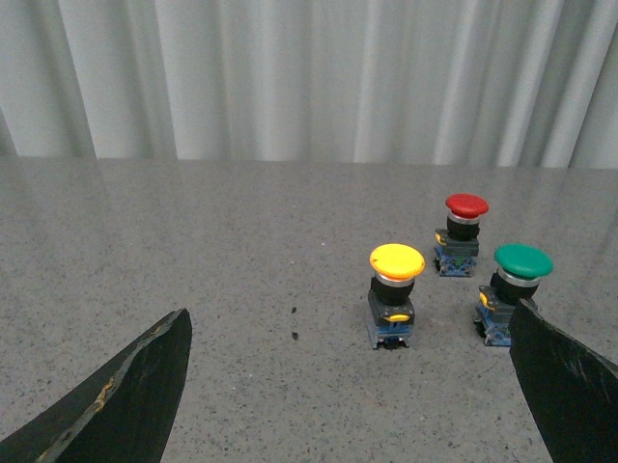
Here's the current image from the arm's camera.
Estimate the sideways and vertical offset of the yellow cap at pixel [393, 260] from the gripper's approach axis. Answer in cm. Right 5.1 cm, down 8.0 cm.
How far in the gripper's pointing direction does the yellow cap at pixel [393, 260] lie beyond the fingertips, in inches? 5.8 in.
